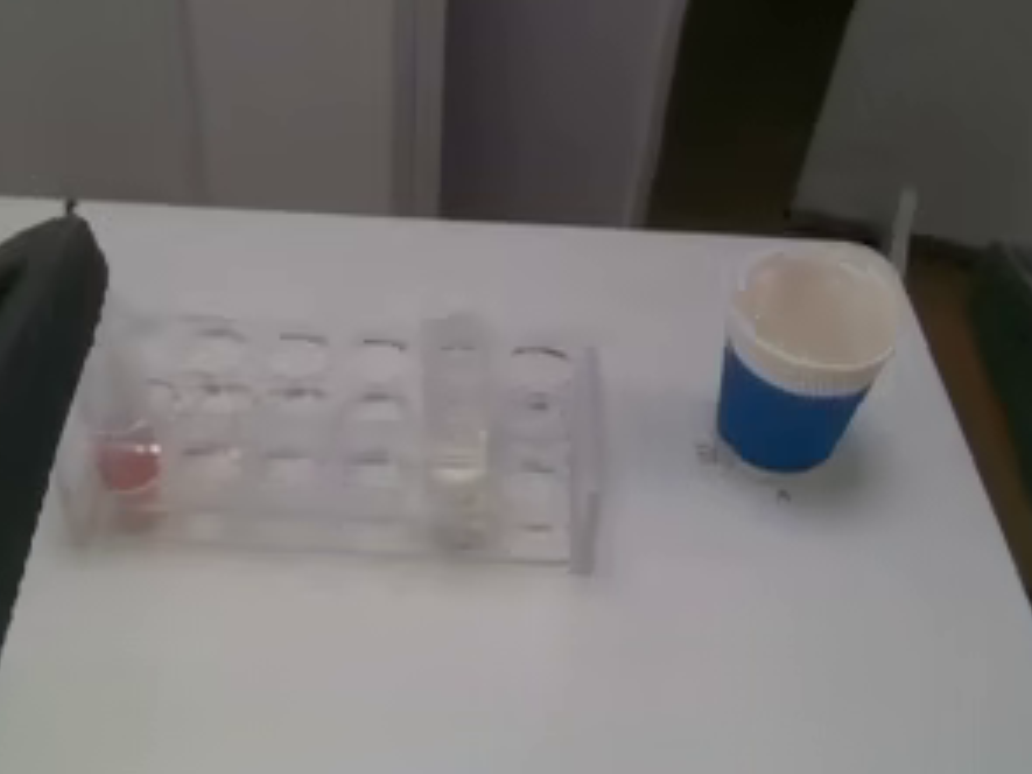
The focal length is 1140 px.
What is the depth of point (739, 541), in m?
0.53
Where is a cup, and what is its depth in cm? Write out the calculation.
Pixel: (816, 292)
Opposite edges: (796, 471), (823, 241)
Size in pixels = sqrt((823 - 796)^2 + (471 - 241)^2) = 232 px
Physical size ≈ 10.9 cm
Depth = focal length * physical size / size in pixels = 1140 * 10.9 / 232 = 53.6 cm
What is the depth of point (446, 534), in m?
0.52
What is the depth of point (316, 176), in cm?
135.0
